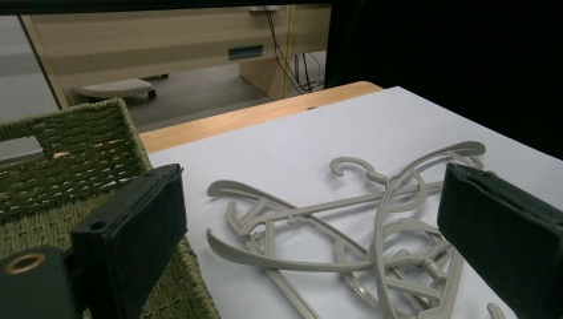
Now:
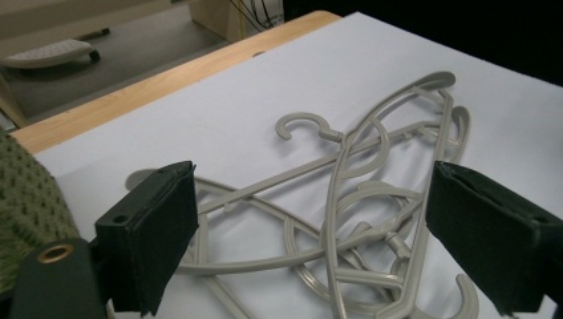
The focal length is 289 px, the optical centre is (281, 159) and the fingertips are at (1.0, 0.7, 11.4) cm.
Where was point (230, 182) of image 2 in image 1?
[291, 201]
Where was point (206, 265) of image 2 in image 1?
[273, 259]
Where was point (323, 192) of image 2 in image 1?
[368, 222]
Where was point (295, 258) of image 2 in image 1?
[347, 265]
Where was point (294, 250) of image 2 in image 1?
[344, 262]
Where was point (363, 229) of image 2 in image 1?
[404, 254]
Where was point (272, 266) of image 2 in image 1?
[327, 269]
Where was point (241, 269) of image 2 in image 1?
[302, 266]
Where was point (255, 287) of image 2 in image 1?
[311, 287]
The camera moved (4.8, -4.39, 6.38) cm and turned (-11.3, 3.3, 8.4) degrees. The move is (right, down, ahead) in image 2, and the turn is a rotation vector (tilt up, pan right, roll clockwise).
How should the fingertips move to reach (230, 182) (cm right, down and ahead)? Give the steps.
Match in image 1: (291, 201)
Lens distortion: small
Corrected for the turn = (291, 201) rotated by (11.3, -3.3, -8.4) degrees = (276, 143)
Parallax in x = 276 − 230 = 46 px
Pixels from centre = 276 − 281 = -5 px
Depth = (focal length × move right − pixels from centre × move ahead) / parallax = (289 × 4.8 − (-5) × 6.38) / 46 = (1387.2 − (-31.9)) / 46 = 1419.1 / 46 = 30.8 cm
Right of the camera = (x − centre x) × depth / focal length = (230 − 281) × 30.8 / 289 = -5.4 cm
Down from the camera = (y − centre y) × depth / focal length = (182 − 159) × 30.8 / 289 = 2.5 cm
Offset = (right, down, depth) − fingertips = (-5.4, 2.5, 30.8) − (1.0, 0.7, 11.4) = (-6.4, 1.8, 19.4) cm
If I closed now, would that point be between the fingertips? no
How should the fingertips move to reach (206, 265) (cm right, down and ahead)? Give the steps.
Match in image 1: (273, 259)
Lens distortion: small
Corrected for the turn = (273, 259) rotated by (11.3, -3.3, -8.4) degrees = (267, 200)
Parallax in y = 200 − 265 = -65 px
Pixels from centre = 200 − 159 = 41 px
Depth = (focal length × move down − pixels from centre × move ahead) / parallax = (289 × (-4.39) − 41 × 6.38) / (-65) = (-1268.71 − 261.58) / (-65) = -1530.29 / (-65) = 23.5 cm
Right of the camera = (x − centre x) × depth / focal length = (206 − 281) × 23.5 / 289 = -6.1 cm
Down from the camera = (y − centre y) × depth / focal length = (265 − 159) × 23.5 / 289 = 8.6 cm
Offset = (right, down, depth) − fingertips = (-6.1, 8.6, 23.5) − (1.0, 0.7, 11.4) = (-7.1, 7.9, 12.1) cm
If I closed now, would that point be between the fingertips? no
